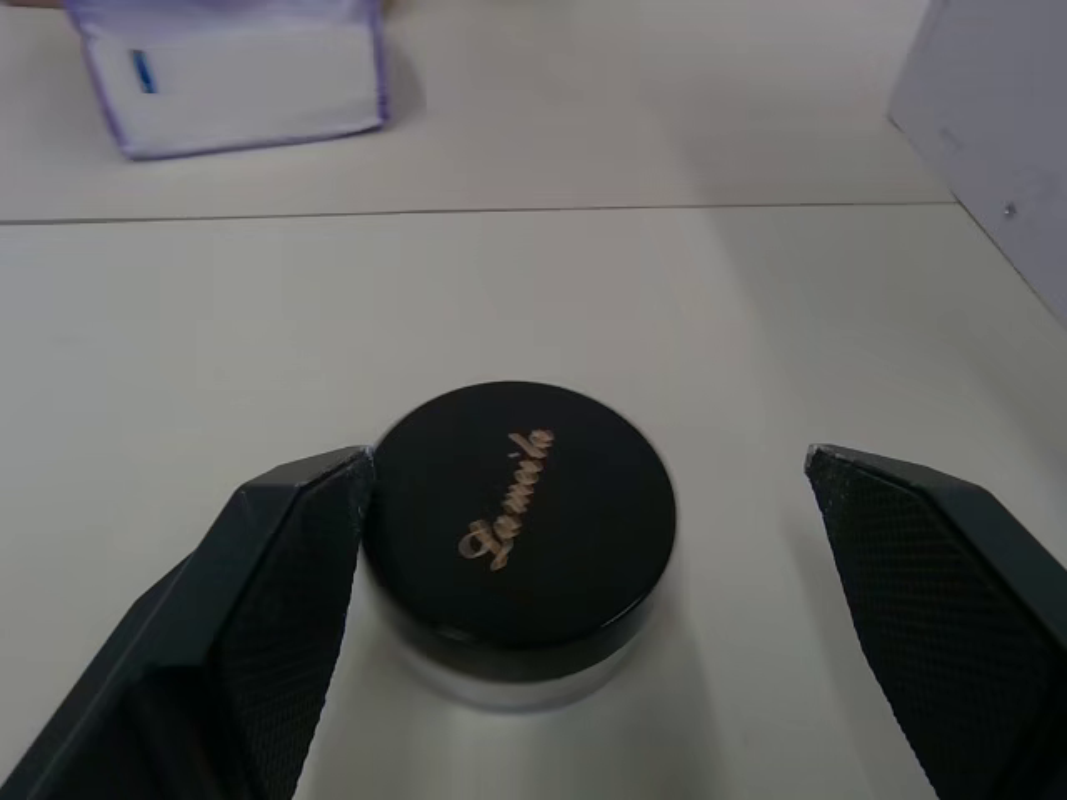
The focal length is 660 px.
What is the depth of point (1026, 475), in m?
0.147
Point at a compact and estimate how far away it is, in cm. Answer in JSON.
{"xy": [520, 532], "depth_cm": 9.2}
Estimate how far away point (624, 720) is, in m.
0.104
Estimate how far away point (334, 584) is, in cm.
7.8
